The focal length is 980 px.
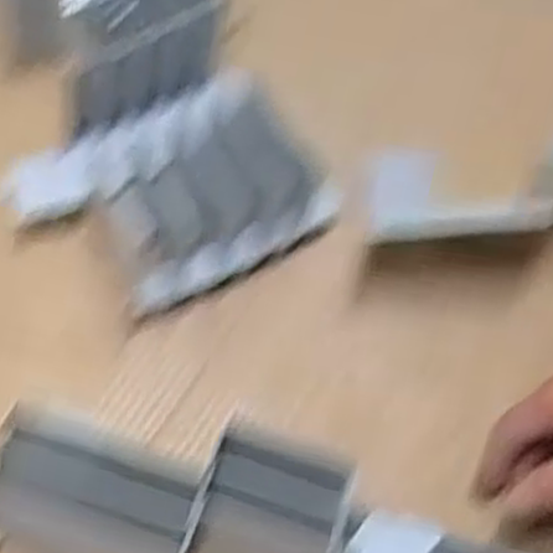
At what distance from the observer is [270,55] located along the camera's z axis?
0.907m

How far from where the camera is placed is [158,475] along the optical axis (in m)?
0.510

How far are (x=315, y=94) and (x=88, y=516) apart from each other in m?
0.534

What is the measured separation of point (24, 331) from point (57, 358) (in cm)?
2.7

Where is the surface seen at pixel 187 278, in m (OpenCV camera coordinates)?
(-0.057, 0.001, 0.628)

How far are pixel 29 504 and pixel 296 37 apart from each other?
1.774 ft

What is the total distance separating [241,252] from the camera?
637 mm

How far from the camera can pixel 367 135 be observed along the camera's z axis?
941 mm

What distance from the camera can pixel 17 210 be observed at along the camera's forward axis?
0.619 metres

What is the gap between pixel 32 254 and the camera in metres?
0.616

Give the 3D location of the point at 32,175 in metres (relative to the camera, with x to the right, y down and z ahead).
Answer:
(-0.157, -0.065, 0.629)

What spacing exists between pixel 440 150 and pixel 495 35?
10.8 cm

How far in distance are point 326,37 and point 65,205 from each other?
36.6 cm

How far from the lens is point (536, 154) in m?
0.951

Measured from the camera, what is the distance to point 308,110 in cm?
93.0

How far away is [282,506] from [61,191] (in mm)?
251

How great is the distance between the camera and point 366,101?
3.042 feet

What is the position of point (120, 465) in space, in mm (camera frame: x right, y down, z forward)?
(-82, 99, 505)
